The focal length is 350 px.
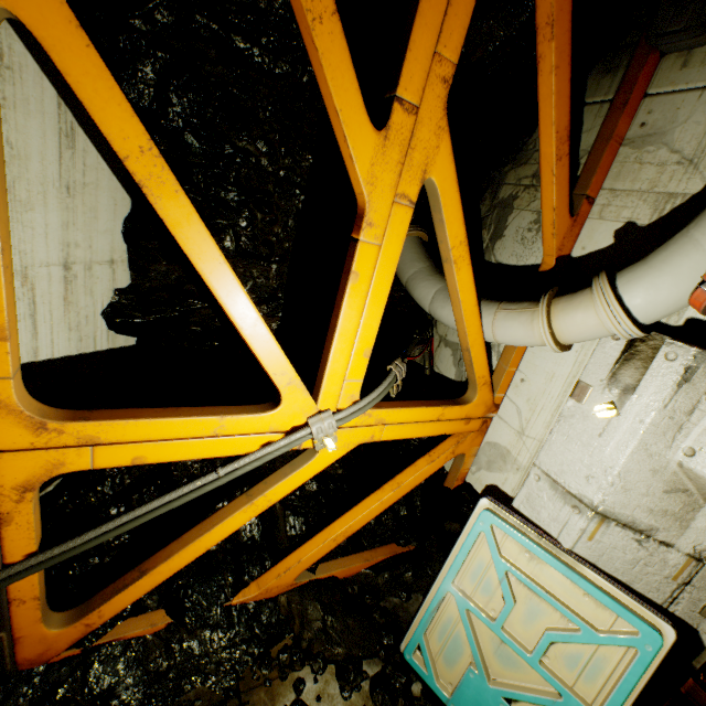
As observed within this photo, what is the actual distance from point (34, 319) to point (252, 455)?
2.14 meters

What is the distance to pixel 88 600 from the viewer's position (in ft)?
10.1

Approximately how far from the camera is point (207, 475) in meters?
2.83

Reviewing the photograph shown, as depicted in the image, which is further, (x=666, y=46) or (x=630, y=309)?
(x=666, y=46)

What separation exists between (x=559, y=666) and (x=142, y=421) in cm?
397

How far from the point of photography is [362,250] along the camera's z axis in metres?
2.68

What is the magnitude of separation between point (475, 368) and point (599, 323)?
1.27 m

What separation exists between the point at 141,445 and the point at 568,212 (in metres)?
4.32

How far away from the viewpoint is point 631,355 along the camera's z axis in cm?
302

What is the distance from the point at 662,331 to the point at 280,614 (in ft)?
15.8

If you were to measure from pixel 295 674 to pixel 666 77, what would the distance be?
6.62 m

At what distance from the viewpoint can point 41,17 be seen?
4.99 feet

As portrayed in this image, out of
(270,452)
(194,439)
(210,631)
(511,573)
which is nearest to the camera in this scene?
(194,439)

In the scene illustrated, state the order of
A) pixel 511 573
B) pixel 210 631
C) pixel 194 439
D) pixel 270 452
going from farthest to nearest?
pixel 210 631 → pixel 511 573 → pixel 270 452 → pixel 194 439

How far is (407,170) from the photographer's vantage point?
2564mm

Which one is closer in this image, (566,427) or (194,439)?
(194,439)

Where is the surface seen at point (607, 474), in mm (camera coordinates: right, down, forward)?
(2188, 1049, 3037)

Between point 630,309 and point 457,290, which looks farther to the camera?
point 457,290

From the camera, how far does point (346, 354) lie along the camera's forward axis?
9.95 ft

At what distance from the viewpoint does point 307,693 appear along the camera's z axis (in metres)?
3.42

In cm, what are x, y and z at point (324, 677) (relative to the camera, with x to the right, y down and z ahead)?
(-28, 329, 357)

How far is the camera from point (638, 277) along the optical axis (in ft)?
8.77

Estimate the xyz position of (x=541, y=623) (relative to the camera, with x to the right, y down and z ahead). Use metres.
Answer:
(1.68, 2.41, 3.14)
